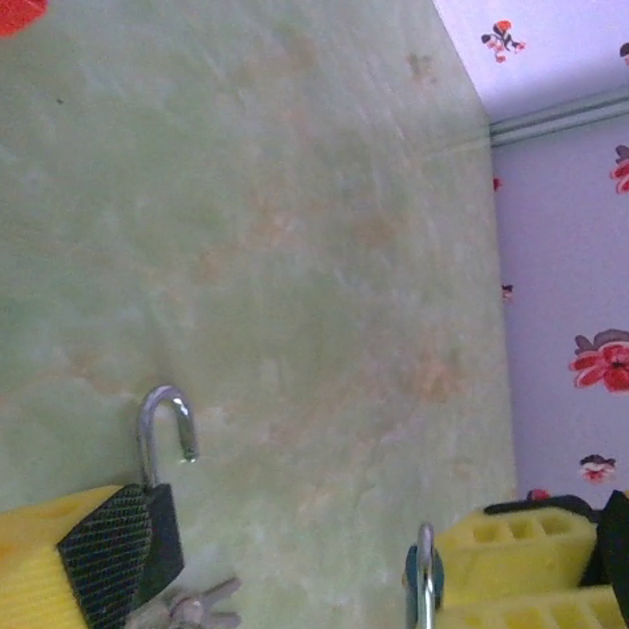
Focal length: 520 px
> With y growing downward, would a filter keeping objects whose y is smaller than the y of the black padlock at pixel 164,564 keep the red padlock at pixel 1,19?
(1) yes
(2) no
1
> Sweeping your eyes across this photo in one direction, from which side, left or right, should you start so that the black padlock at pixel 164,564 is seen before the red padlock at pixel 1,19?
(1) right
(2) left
1
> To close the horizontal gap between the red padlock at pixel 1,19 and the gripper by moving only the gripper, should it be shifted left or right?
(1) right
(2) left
2
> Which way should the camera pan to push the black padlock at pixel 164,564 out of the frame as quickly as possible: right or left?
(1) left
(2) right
2
